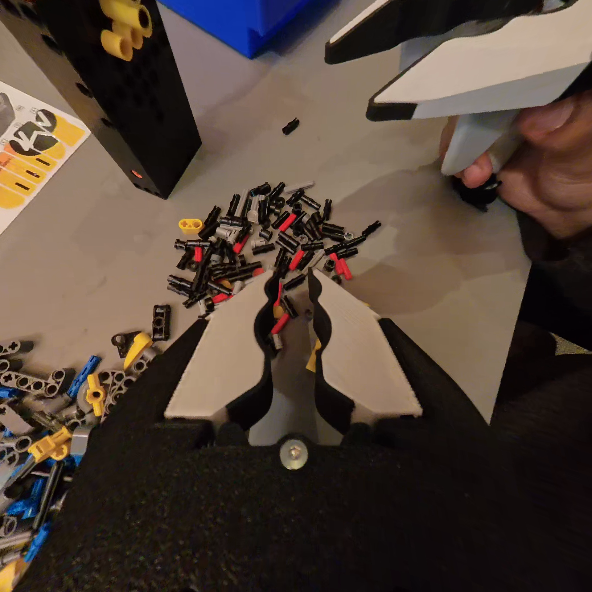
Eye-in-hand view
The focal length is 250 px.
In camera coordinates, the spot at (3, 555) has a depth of 119mm.
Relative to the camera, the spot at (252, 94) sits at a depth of 208mm.
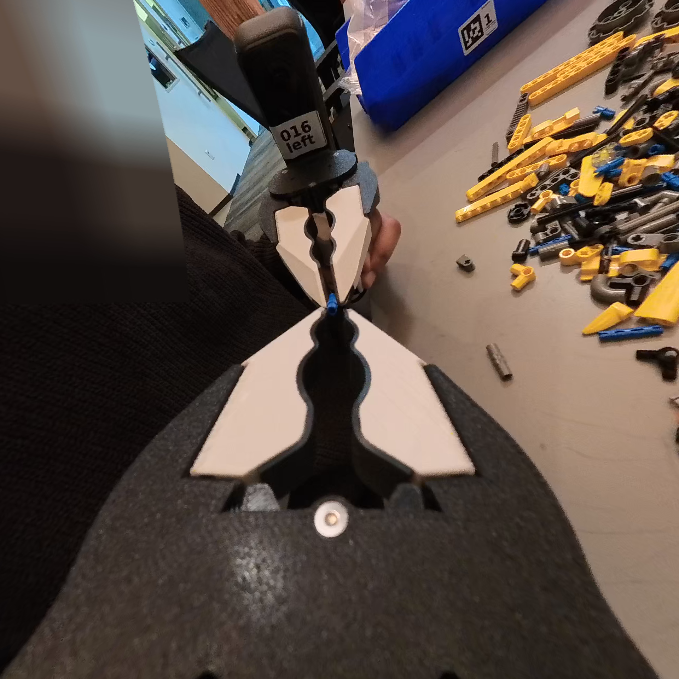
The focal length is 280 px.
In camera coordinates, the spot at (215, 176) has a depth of 3734mm.
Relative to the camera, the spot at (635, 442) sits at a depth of 134mm.
